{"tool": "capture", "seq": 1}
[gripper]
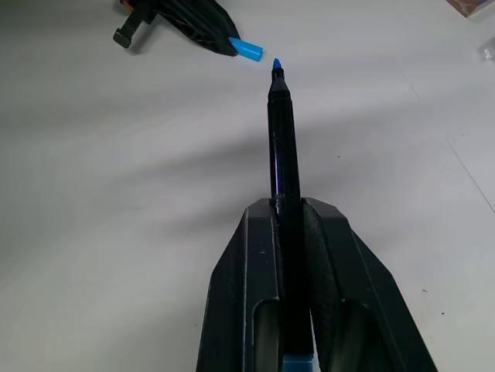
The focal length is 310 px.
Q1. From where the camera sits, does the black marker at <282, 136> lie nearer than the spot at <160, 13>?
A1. Yes.

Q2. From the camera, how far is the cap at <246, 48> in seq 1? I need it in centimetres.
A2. ~27.6cm.

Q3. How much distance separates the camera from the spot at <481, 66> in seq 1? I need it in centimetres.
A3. ~37.3cm.

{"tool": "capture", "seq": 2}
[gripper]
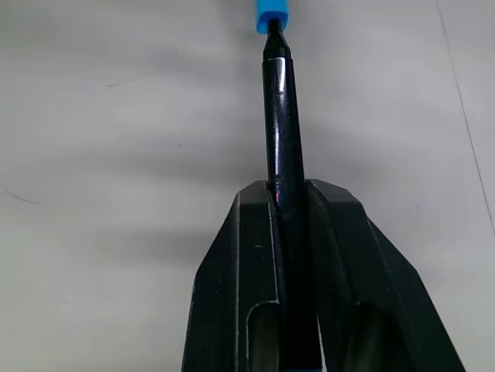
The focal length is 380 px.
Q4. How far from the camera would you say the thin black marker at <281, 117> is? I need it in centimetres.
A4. ~9.8cm.

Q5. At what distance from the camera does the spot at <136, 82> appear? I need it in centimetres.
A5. ~19.1cm.

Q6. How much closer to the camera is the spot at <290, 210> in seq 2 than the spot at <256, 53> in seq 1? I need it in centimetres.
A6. 19.0cm.

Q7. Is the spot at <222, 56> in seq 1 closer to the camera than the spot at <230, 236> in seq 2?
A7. No.

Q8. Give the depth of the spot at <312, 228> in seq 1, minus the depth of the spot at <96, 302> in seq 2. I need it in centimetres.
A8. -7.3cm.

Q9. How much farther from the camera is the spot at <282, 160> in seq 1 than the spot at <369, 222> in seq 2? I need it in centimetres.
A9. 3.0cm.

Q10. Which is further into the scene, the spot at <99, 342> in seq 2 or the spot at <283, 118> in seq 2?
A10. The spot at <99, 342> in seq 2.

